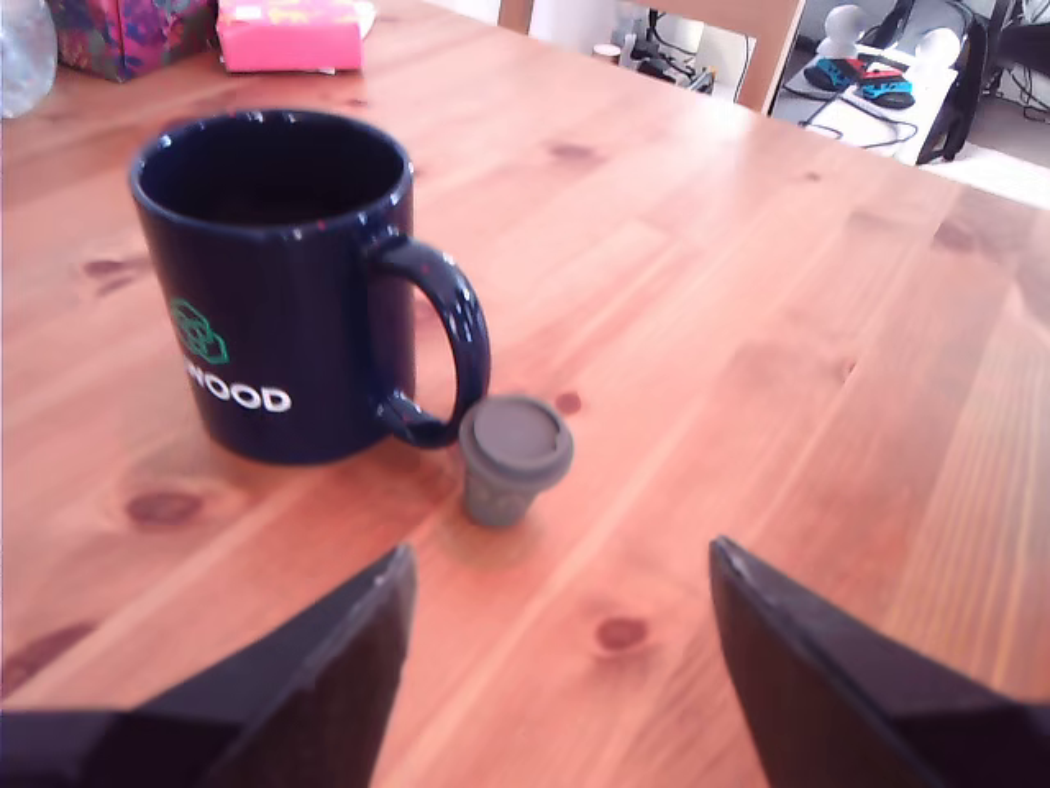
Prompt: Width of the dark cup greater than 4 cm?
Response: Yes.

Prompt: How much distance separates the camera from the brown table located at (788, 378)?
Response: About 32.4 cm.

